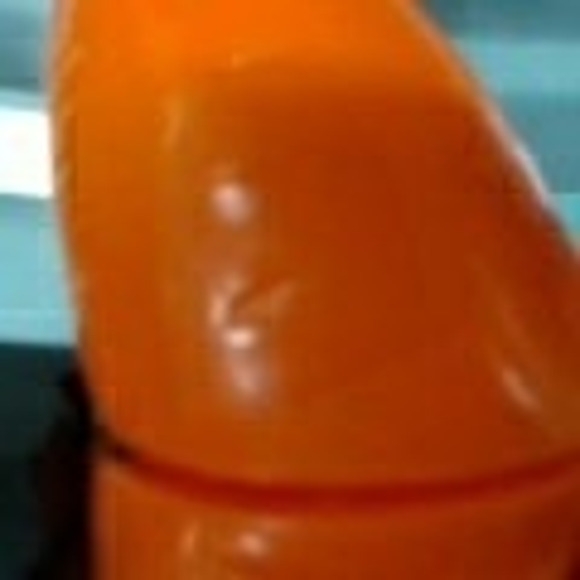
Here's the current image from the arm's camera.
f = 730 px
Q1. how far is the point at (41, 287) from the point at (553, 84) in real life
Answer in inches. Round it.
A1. 7 inches

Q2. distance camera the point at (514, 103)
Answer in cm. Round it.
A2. 24 centimetres

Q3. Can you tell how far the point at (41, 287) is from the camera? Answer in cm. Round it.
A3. 26 centimetres

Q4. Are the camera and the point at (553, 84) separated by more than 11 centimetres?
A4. Yes

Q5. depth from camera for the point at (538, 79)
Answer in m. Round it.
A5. 0.24 metres

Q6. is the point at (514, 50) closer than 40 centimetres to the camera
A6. Yes

